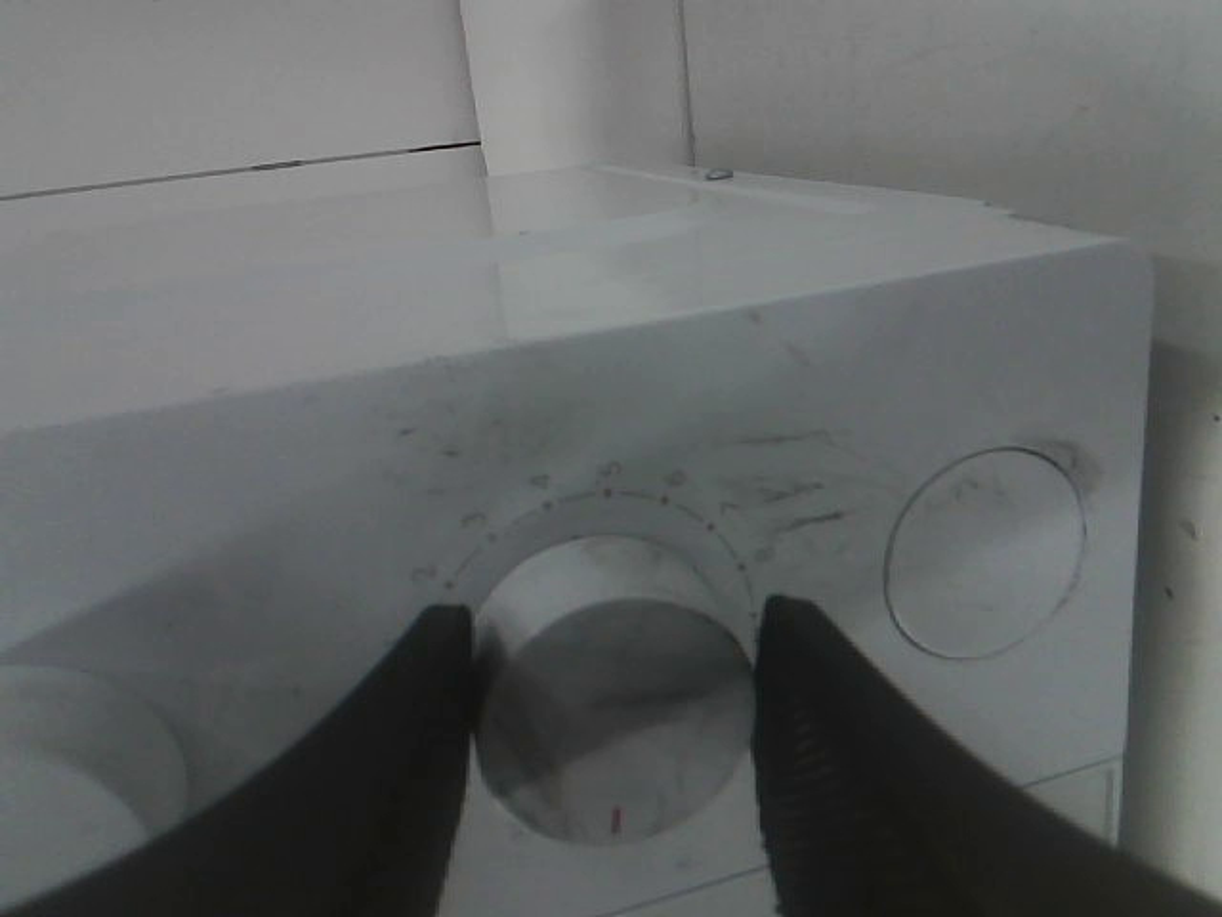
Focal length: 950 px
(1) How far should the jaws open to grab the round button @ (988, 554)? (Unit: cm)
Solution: 4
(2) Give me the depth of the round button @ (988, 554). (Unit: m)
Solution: 0.15
